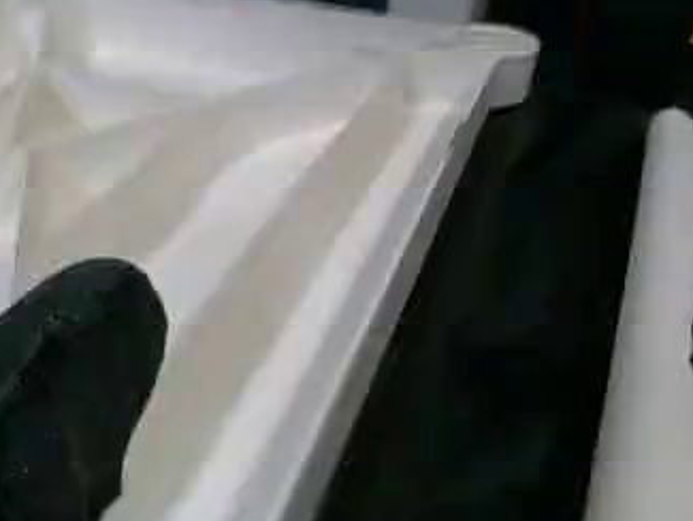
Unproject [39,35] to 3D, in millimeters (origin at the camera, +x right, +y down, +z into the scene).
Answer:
(-198, -146, 550)

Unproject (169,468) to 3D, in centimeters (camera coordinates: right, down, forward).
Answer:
(-5.3, 6.3, 25.5)

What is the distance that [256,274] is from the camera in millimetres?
343

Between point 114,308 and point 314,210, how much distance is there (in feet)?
0.974

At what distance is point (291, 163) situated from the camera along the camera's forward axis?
1.461 feet

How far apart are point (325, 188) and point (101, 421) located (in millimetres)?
318

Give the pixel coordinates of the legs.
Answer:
(647,451)

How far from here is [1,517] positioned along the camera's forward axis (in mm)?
70

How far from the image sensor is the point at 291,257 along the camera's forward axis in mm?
359

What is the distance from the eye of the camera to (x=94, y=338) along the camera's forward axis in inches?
3.49

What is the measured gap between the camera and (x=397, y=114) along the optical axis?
0.485 meters

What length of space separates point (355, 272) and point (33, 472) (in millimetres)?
279

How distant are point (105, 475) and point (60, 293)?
0.79 inches

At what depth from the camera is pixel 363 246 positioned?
0.371 m

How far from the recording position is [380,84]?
490 mm

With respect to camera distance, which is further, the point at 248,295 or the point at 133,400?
the point at 248,295
